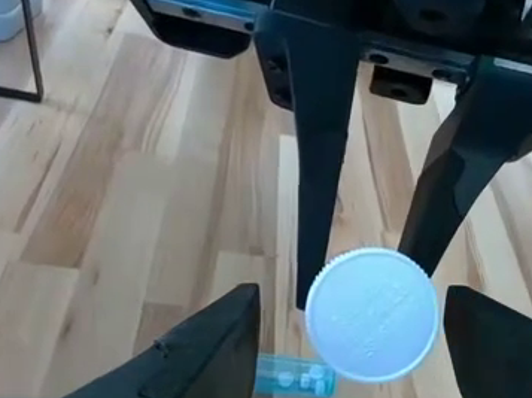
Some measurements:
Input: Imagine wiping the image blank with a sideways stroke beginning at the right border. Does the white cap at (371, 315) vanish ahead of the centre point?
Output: yes
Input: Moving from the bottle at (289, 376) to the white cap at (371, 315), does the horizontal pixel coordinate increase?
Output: yes
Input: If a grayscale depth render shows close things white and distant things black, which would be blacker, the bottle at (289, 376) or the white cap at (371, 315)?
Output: the bottle
